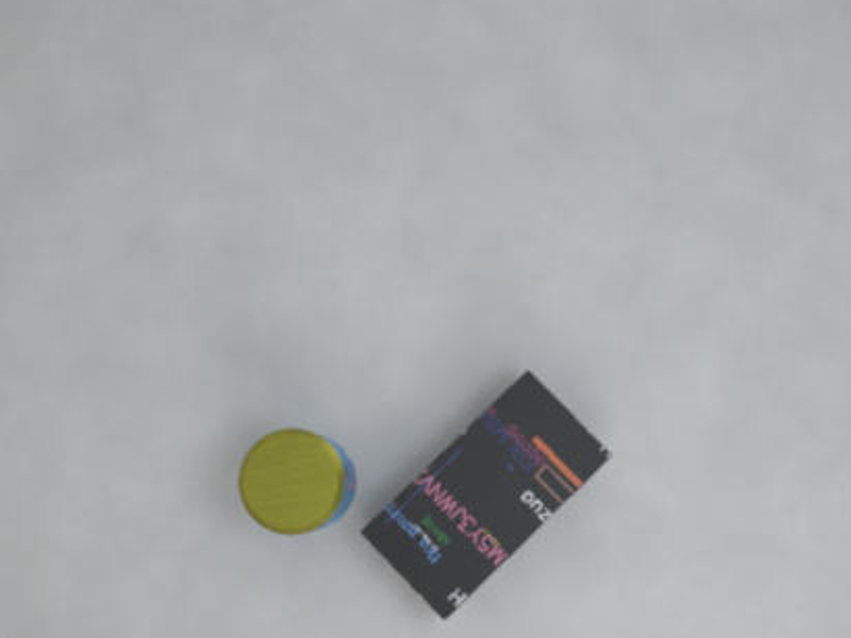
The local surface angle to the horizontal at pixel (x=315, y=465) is 0°.
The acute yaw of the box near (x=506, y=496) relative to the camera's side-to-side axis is 44°.
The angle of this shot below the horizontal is 82°.
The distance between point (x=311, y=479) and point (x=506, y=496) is 14 cm.
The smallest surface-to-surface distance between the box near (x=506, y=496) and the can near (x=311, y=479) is 2 cm.
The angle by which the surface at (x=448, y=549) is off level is 0°.
